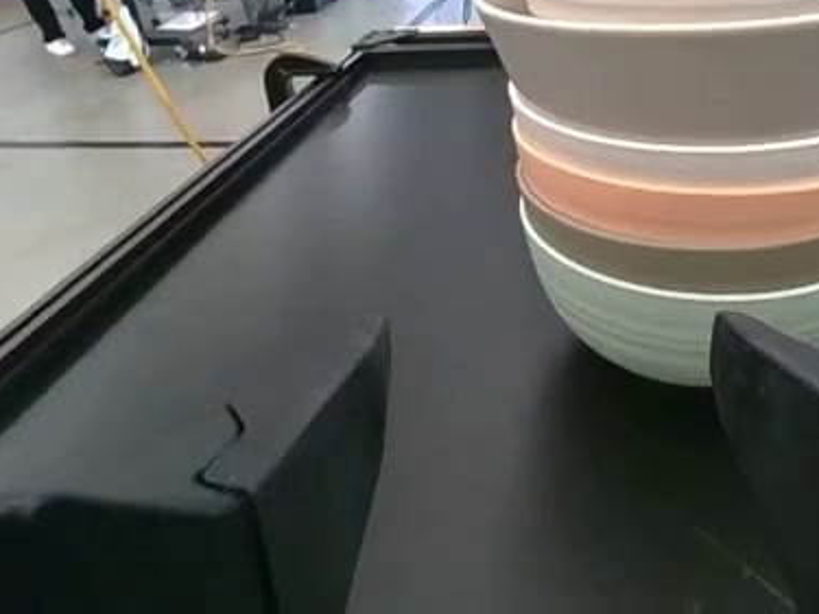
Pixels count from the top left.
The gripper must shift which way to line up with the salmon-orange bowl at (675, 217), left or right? right
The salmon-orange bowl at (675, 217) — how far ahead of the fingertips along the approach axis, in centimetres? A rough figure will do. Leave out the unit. 12
